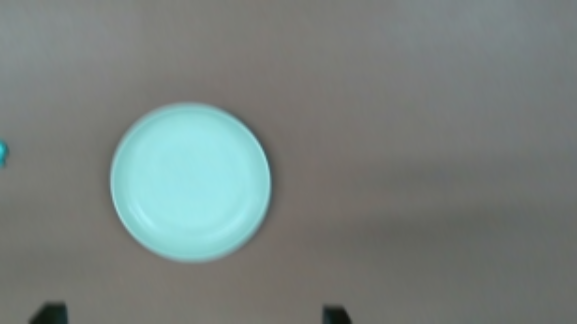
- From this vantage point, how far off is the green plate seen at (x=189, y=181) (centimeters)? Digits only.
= 55.7
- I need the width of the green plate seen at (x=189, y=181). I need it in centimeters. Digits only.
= 20.0
